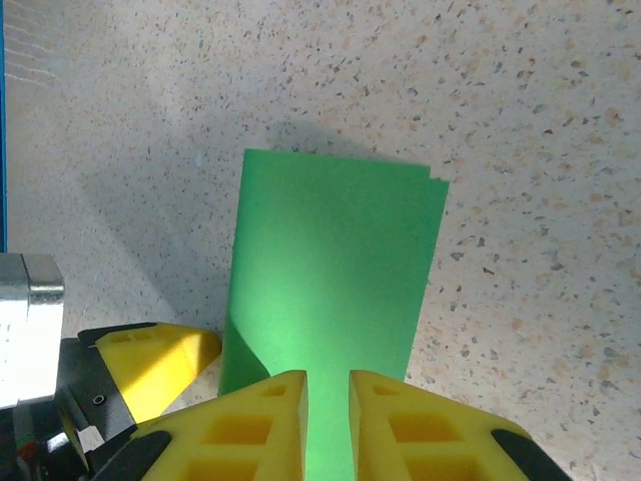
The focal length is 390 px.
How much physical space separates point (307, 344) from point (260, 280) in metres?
0.04

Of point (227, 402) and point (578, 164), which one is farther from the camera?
point (578, 164)

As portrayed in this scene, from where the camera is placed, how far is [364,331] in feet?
0.54

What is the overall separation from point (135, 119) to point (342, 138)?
19.8cm

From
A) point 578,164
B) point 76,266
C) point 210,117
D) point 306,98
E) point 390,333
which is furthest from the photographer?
point 76,266

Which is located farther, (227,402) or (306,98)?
(306,98)

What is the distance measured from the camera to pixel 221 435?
0.07 metres

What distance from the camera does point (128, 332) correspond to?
0.21 meters

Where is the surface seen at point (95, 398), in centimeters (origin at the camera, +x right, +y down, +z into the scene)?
(-11.2, 7.6, 19.2)

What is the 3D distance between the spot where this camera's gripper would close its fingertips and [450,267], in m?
0.07

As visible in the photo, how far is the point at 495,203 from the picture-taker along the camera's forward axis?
5.24 inches

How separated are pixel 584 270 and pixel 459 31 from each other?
92 millimetres

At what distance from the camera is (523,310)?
12.8 centimetres

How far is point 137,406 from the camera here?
20.5 cm

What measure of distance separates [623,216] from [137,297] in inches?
11.62

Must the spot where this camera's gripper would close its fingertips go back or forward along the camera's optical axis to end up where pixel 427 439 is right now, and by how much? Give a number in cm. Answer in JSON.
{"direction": "back", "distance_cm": 2.1}

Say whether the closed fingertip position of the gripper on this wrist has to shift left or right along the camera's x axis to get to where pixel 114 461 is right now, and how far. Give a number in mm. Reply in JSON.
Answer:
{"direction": "left", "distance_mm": 32}

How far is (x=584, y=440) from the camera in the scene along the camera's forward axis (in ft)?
0.39

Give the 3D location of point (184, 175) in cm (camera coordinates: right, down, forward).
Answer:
(-8.9, -4.4, 25.2)

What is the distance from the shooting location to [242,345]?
198mm

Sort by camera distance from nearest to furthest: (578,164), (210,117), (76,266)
1. (578,164)
2. (210,117)
3. (76,266)

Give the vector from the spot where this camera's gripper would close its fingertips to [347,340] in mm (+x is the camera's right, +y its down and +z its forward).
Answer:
(9, 6, 75)

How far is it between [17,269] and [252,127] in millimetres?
126

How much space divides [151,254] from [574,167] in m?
0.26

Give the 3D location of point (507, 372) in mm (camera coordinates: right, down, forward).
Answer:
(62, 43, 131)

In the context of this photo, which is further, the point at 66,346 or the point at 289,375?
the point at 66,346

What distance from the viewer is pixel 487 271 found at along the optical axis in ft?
0.44
